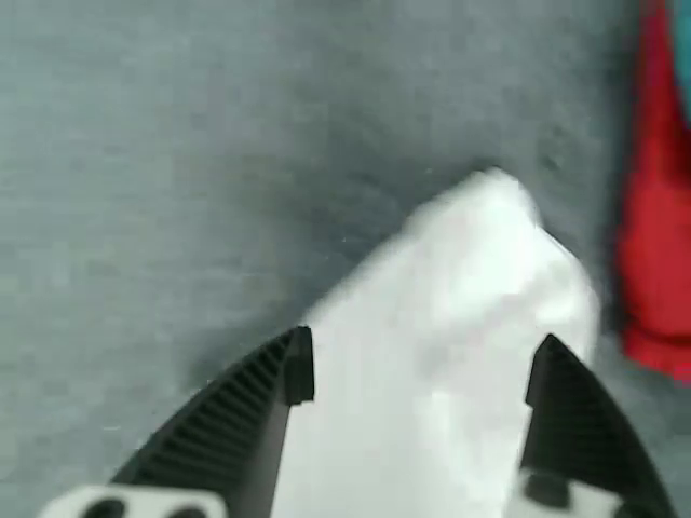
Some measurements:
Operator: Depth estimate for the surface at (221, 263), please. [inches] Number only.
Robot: 8.8
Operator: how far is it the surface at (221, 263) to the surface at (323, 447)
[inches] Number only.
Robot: 3.7
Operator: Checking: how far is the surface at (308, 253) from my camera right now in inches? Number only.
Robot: 8.7
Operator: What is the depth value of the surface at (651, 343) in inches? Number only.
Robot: 7.6
